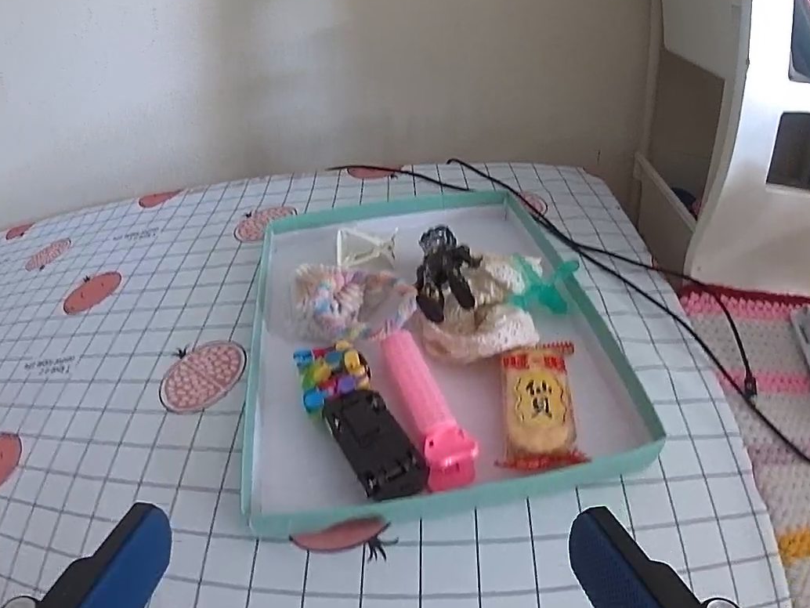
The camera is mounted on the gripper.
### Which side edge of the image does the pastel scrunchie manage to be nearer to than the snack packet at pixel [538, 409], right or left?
left

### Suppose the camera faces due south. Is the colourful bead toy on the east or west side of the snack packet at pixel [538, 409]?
east

